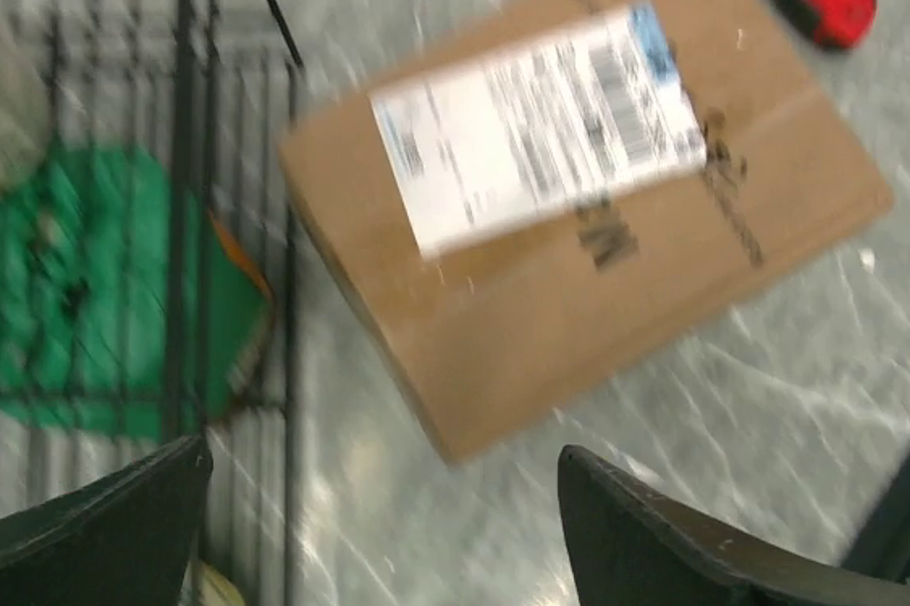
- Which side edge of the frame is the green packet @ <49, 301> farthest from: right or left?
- right
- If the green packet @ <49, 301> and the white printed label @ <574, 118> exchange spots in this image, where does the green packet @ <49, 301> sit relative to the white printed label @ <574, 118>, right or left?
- right
